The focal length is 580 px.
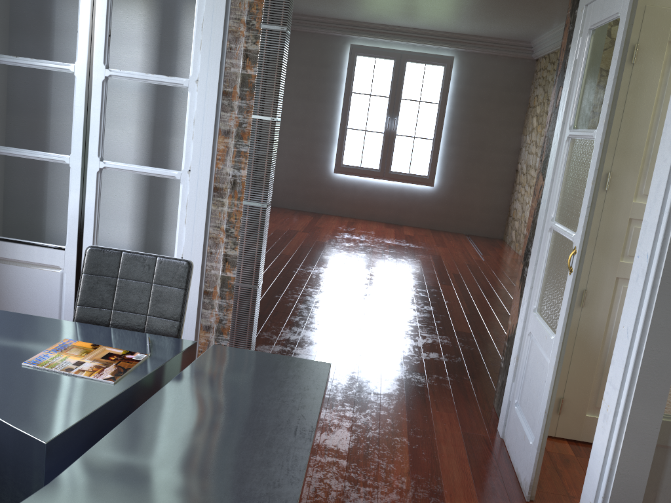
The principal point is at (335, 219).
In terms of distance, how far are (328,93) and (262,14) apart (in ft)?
21.6

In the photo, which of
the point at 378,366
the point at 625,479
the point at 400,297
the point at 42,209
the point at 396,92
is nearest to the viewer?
the point at 625,479

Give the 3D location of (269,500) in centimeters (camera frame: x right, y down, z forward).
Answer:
(-15, 64, 131)

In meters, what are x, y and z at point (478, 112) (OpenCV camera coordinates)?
(2.20, -1.64, 8.92)

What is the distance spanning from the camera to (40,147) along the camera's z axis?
10.4 feet

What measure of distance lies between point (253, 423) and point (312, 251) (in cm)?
503

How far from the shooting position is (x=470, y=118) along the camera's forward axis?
8945mm

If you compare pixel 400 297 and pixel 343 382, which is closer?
pixel 343 382

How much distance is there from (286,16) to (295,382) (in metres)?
1.57

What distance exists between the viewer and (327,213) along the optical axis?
30.8 feet

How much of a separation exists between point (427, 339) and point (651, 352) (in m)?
2.67

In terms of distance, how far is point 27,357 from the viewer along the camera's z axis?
1.83m

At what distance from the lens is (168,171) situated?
2758 mm

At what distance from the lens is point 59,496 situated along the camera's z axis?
4.06 ft

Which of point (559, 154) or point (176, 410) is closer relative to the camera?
point (176, 410)

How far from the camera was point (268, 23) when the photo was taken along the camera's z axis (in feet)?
8.41

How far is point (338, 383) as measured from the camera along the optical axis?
3422 millimetres

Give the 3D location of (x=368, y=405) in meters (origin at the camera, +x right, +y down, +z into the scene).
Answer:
(0.18, 1.03, 3.21)

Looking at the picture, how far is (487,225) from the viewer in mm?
9183

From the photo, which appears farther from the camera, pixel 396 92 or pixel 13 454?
pixel 396 92

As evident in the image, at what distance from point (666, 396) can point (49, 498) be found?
1.68 m

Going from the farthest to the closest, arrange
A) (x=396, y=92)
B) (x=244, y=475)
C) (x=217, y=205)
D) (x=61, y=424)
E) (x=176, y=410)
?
(x=396, y=92), (x=217, y=205), (x=176, y=410), (x=61, y=424), (x=244, y=475)

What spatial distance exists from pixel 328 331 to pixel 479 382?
1127 millimetres
